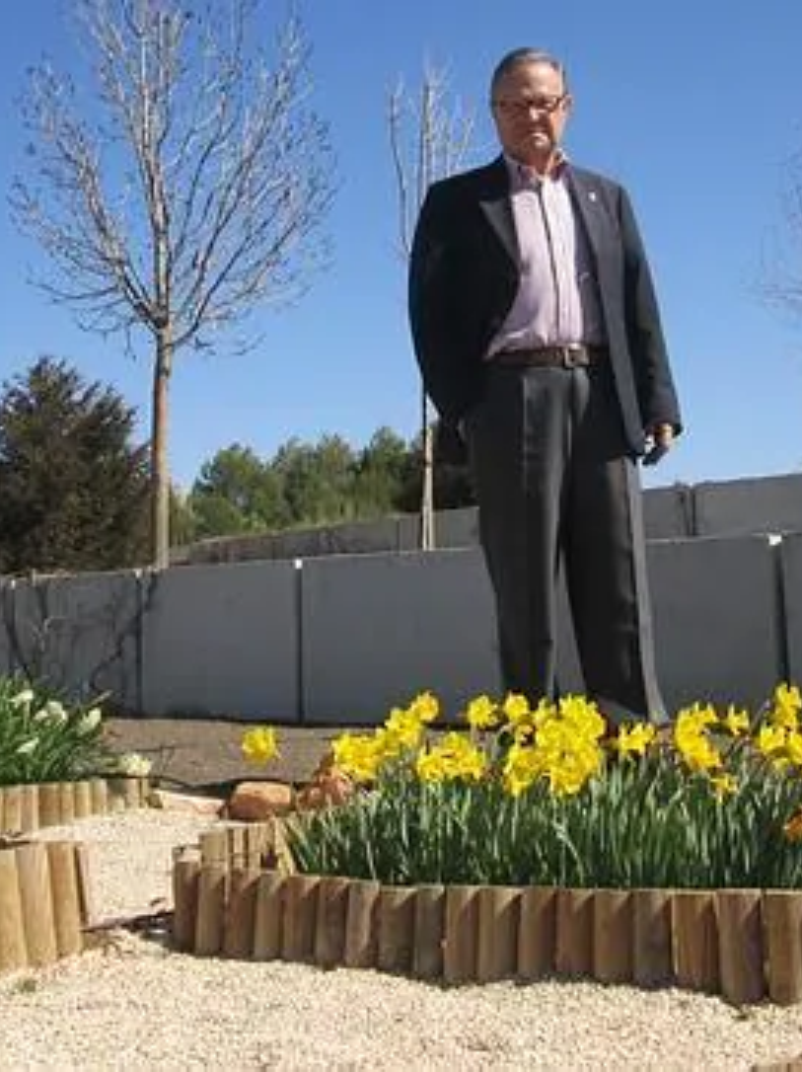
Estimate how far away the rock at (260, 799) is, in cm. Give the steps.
Opposite edges: (224, 801), (296, 801)
Real size ≈ 28.0 cm
Apparent size = 296 - 224 = 72 px
Focal length ≈ 1490 px
Depth = focal length * real size / apparent size = 1490 * 28.0 / 72 = 579.4 cm
